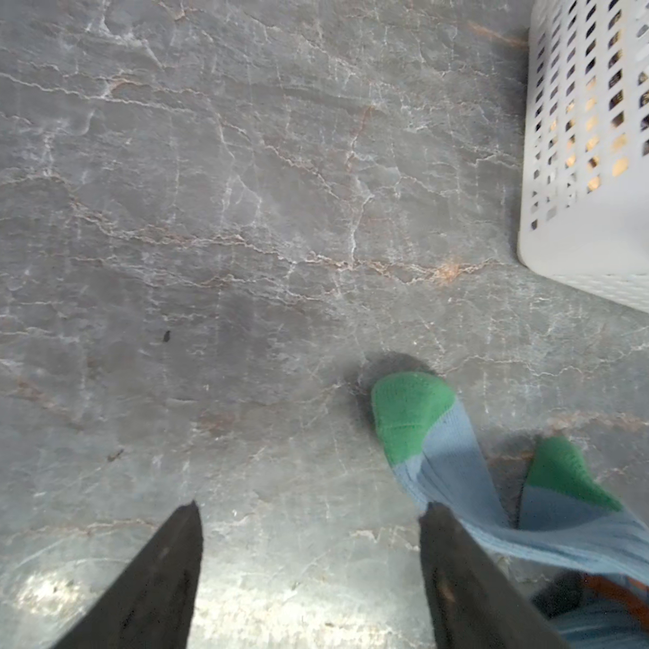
- gripper line-up move for the basket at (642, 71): right 15 centimetres; up 11 centimetres
- the basket approach-axis distance ahead of gripper: 12 centimetres
